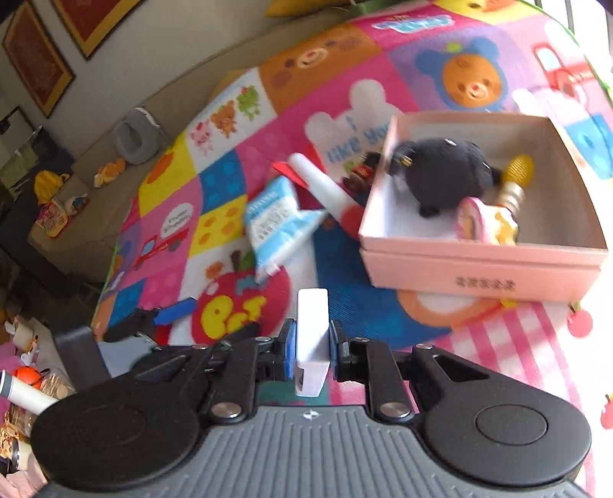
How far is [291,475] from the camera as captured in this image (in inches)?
1.54

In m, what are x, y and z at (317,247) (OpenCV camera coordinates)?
(0.008, -0.012, 0.316)

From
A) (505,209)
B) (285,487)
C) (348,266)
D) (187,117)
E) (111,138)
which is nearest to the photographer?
(285,487)

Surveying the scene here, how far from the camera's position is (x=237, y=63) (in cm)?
90.7

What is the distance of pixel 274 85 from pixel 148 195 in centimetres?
36.3

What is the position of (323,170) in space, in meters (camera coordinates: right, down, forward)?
(0.019, -0.124, 0.393)

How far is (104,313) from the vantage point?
1.417 feet

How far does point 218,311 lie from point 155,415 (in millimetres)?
274

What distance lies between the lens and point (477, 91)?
0.289 meters

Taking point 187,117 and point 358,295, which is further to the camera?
point 187,117

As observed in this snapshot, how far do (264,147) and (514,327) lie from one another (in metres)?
0.424

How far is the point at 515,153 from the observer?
0.261 meters

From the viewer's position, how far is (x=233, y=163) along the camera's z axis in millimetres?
469

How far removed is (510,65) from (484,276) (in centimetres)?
32.8

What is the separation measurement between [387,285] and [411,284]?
2.5 cm

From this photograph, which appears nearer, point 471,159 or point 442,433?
point 442,433

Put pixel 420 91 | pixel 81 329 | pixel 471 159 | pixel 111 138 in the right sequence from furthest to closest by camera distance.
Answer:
pixel 111 138 → pixel 420 91 → pixel 471 159 → pixel 81 329

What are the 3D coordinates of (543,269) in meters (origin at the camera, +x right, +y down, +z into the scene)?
(0.165, 0.008, 0.152)

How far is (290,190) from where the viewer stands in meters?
0.330

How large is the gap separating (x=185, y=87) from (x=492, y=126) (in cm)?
124.8

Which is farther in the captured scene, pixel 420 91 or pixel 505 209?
pixel 420 91

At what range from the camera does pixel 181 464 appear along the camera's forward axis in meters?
0.039

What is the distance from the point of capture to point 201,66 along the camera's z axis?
94.2cm
